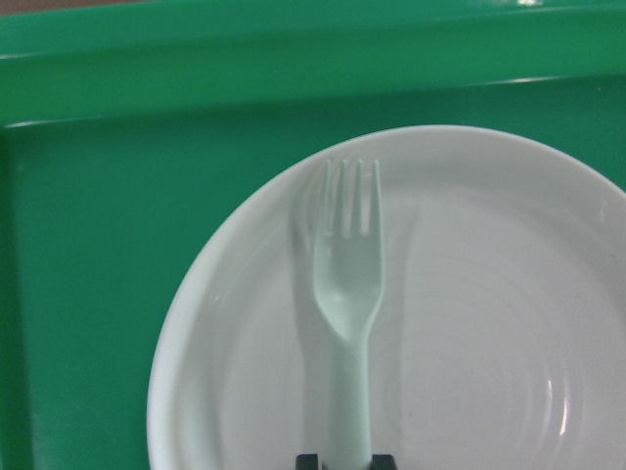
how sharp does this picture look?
it's a bit soft and blurry, but the main shapes are still easy to make out.
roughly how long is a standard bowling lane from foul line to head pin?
about 18 metres (60 feet)
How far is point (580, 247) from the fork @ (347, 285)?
About 91 millimetres
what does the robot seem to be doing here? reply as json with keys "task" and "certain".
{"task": "picking up or placing a fork on a plate", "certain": false}
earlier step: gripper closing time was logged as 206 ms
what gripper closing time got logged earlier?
the gripper closing time was logged as 206 ms.
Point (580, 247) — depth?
About 174 millimetres
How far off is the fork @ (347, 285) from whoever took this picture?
About 173 millimetres
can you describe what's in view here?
a pale fork is lying over a round white plate, with its tines pointing toward the top of the photo. the plate sits in a green tray with a raised edge. small dark gripper tips show at the bottom, on either side of the fork's handle.
